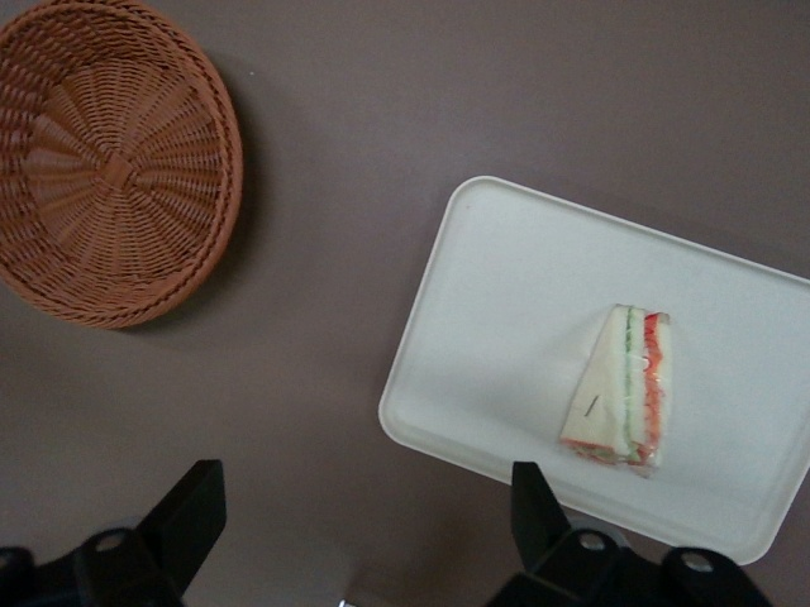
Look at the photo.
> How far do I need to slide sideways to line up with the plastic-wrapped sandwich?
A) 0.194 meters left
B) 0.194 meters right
B
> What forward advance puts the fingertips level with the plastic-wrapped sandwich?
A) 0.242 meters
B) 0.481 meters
A
